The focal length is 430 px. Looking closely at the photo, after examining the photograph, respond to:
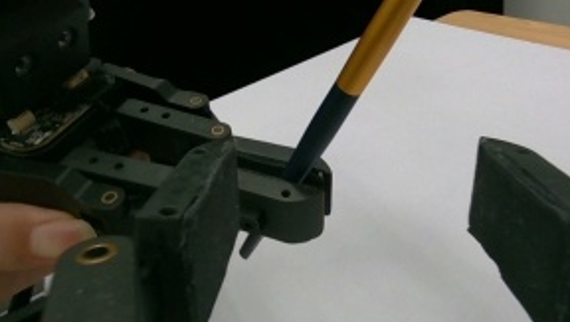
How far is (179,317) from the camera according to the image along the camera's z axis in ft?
0.25

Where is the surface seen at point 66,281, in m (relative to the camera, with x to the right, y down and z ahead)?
(-0.032, 0.018, 0.067)

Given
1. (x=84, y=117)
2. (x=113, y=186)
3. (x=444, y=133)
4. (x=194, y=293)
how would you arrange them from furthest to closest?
1. (x=444, y=133)
2. (x=84, y=117)
3. (x=113, y=186)
4. (x=194, y=293)

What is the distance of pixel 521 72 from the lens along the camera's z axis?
388mm

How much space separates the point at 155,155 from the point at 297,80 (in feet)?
1.16

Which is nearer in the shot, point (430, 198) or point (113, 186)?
point (113, 186)

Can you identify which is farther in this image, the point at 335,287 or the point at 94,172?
the point at 335,287

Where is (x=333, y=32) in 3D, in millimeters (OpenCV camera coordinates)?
(138, -363, 1193)

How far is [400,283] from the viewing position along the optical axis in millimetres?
238

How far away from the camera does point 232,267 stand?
286mm

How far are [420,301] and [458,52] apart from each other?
0.33m

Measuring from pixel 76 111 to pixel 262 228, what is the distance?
85mm

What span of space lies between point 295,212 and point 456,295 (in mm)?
135

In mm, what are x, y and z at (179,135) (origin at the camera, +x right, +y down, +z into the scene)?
(-40, -10, 169)

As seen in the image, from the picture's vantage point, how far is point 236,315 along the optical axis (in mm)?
254

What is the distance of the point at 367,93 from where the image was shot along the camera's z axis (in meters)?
0.43

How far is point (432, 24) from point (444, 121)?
0.25 m

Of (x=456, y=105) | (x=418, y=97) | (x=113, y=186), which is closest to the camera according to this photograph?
(x=113, y=186)

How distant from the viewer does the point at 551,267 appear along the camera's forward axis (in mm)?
73

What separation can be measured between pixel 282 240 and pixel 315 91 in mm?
346

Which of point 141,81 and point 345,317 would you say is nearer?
point 141,81

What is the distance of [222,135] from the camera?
0.17 metres

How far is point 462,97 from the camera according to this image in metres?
0.38
